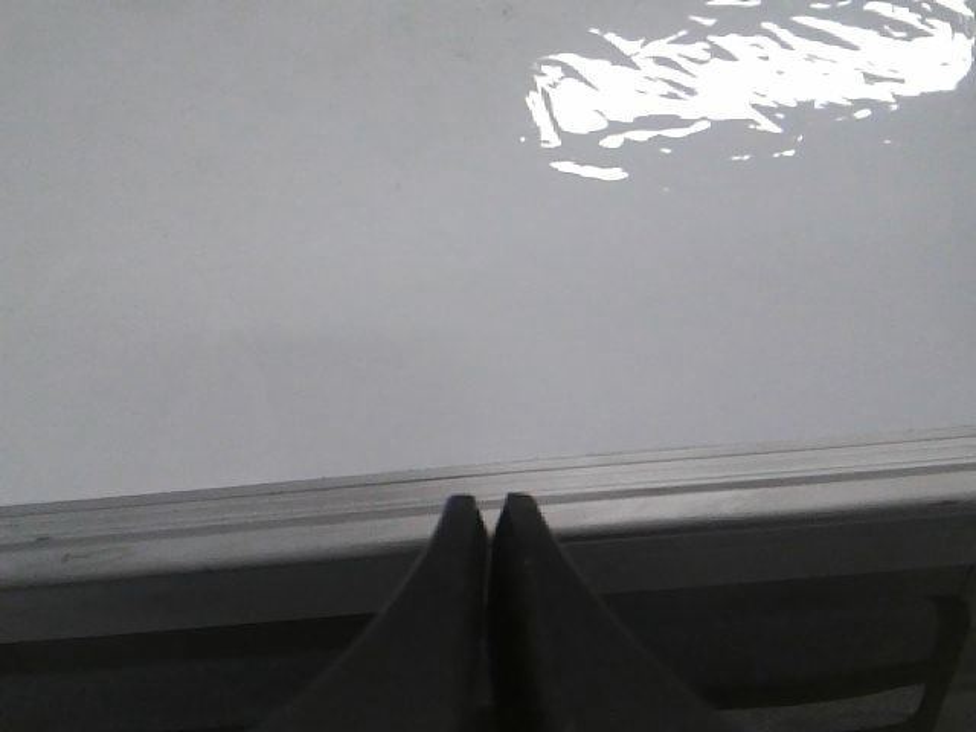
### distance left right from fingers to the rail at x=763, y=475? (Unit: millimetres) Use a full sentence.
Centering the tool tip on the rail at x=763, y=475 calls for a sideways translation of 71 mm to the right.

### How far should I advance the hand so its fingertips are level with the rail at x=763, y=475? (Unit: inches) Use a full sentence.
Looking down the gripper's axis, the fingertips are behind the rail at x=763, y=475 by 2.7 in.

